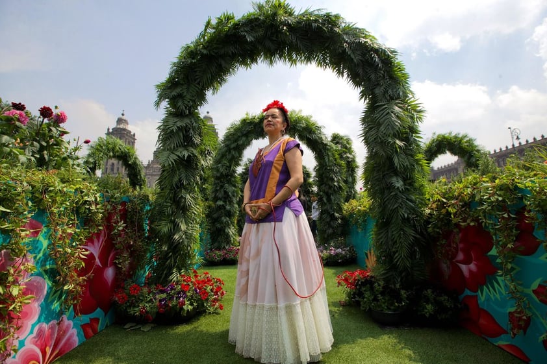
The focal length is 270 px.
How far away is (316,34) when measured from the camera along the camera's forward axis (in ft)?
11.9

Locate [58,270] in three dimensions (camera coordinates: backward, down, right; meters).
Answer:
(-2.28, 0.76, -1.84)

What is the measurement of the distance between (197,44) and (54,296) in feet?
10.7

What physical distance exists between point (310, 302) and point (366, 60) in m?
3.14

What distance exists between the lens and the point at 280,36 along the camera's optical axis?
3551mm

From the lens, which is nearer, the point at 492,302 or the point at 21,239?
the point at 21,239

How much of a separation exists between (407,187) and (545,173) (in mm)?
1371

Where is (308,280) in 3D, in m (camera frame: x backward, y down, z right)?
(-2.47, 0.92, 0.33)

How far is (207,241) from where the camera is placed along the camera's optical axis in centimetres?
889

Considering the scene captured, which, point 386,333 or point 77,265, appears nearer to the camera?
point 77,265

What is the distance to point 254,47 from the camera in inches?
144

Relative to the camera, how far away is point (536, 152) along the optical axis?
2.31 metres

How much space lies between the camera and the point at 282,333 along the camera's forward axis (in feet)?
7.25

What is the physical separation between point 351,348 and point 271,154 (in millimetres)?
2112

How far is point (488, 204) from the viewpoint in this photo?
7.61ft

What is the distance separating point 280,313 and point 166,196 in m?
2.17

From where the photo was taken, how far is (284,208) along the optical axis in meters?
2.53

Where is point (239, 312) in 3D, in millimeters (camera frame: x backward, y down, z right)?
(-2516, 1238, -323)

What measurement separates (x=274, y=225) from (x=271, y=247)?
0.66ft

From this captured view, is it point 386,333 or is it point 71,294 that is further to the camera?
point 386,333

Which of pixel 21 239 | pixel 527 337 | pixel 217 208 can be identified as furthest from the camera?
pixel 217 208

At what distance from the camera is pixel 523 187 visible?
6.91 ft

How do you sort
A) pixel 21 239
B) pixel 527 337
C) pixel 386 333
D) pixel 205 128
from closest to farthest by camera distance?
pixel 21 239 < pixel 527 337 < pixel 386 333 < pixel 205 128
